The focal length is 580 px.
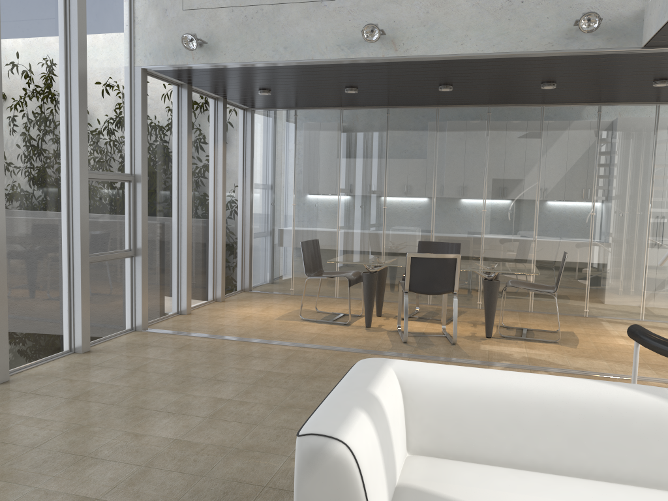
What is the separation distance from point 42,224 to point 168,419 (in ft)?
7.07

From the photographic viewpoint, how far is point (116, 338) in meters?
5.70

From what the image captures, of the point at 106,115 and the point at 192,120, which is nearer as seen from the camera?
the point at 106,115

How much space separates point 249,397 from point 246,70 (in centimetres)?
335

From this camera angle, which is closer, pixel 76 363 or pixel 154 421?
pixel 154 421

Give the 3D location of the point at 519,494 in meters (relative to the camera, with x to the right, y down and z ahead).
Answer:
(0.67, 0.89, 2.10)

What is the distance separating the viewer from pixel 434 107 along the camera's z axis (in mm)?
7732

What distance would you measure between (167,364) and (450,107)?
5033 mm

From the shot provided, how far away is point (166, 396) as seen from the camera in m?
4.13

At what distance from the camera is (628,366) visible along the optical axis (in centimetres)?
520

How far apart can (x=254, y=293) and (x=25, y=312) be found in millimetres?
4078

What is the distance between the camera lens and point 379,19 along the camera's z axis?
5.12m

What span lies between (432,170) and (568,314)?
258cm

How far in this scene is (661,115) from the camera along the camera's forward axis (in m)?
7.06

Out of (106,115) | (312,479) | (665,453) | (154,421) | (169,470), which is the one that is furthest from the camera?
(106,115)

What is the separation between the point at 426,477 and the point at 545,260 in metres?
5.88

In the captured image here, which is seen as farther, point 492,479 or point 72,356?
point 72,356

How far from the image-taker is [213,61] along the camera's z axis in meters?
5.57

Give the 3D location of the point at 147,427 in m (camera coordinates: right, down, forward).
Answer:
(-1.15, 1.09, 3.57)

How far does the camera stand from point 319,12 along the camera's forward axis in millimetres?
5260

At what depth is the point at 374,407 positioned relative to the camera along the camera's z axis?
2137 millimetres

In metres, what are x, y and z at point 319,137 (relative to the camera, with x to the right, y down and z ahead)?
(-0.20, -1.60, 8.19)

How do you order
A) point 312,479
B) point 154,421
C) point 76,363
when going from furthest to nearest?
point 76,363, point 154,421, point 312,479
